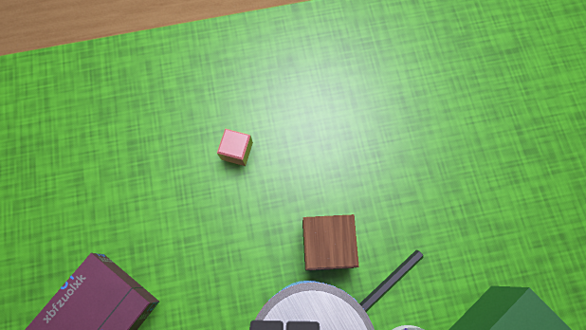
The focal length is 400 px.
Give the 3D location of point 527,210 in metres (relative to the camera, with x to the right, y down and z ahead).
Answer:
(0.197, 0.039, 0.338)

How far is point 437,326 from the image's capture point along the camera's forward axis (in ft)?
1.031

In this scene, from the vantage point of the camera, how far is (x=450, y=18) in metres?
0.389

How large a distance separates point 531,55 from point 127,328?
41.8 centimetres

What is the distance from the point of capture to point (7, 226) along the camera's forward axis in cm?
33.9

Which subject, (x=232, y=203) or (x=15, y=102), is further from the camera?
(x=15, y=102)

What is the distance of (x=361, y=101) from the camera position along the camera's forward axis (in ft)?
1.202

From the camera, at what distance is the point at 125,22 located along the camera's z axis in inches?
57.25

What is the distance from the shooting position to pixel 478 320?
287 mm

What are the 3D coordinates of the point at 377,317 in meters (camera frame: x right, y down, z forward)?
(0.067, 0.120, 0.317)

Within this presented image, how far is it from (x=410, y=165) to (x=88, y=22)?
4.863 ft

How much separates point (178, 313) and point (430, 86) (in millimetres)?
292

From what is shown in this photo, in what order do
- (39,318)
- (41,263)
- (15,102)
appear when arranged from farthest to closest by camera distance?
(15,102)
(41,263)
(39,318)

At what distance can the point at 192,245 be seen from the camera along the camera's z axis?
33.3cm

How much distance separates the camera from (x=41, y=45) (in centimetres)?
143.2

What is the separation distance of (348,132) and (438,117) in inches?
3.25
